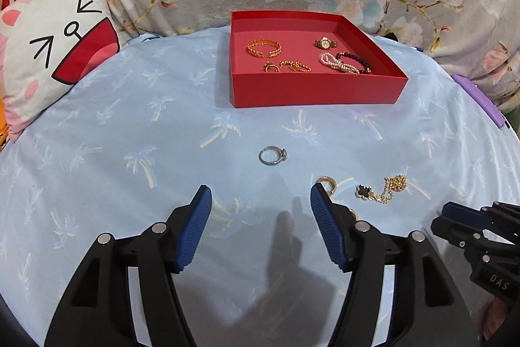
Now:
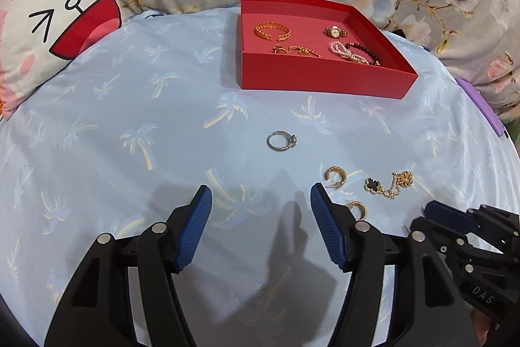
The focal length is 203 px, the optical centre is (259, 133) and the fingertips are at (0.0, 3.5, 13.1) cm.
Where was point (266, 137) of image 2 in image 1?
[258, 153]
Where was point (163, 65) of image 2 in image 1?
[161, 89]
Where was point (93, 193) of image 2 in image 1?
[100, 210]
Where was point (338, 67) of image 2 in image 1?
[328, 79]
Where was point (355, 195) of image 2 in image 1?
[346, 202]
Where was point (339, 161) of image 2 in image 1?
[329, 170]
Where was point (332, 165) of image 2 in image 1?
[322, 175]
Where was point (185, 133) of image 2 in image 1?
[182, 152]
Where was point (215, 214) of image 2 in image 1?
[211, 224]
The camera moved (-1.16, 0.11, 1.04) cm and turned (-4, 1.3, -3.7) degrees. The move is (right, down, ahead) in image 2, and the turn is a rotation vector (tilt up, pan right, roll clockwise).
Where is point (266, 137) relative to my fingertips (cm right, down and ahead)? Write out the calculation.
Same point in image 1: (258, 153)
Lens distortion: small
Corrected for the turn = (258, 153) rotated by (4, -1.3, 3.7) degrees = (253, 139)
Disparity in x = 253 - 266 = -13 px
Pixels from centre = 253 - 259 = -6 px
Depth = (focal length * move right - pixels from centre * move ahead) / disparity = (203 * (-1.16) - (-6) * 1.04) / (-13) = (-235.48 - (-6.24)) / (-13) = -229.24 / (-13) = 17.6 cm
Right of the camera = (x - centre x) * depth / focal length = (266 - 259) * 17.6 / 203 = 0.6 cm
Down from the camera = (y - centre y) * depth / focal length = (137 - 133) * 17.6 / 203 = 0.3 cm
From the fingertips = (right, down, depth) - fingertips = (0.6, 0.3, 17.6) - (0.0, 3.5, 13.1) = (0.6, -3.2, 4.5) cm
Between the fingers? no
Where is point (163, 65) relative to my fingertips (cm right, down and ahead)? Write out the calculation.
Same point in image 1: (161, 89)
Lens distortion: too large to triangulate
Depth by eye ≈ 24.3 cm
Right of the camera ≈ -13.1 cm
Down from the camera ≈ -9.3 cm
From the fingertips = (right, down, depth) - fingertips = (-13.1, -9.3, 24.3) - (0.0, 3.5, 13.1) = (-13.1, -12.8, 11.2) cm
Between the fingers? no
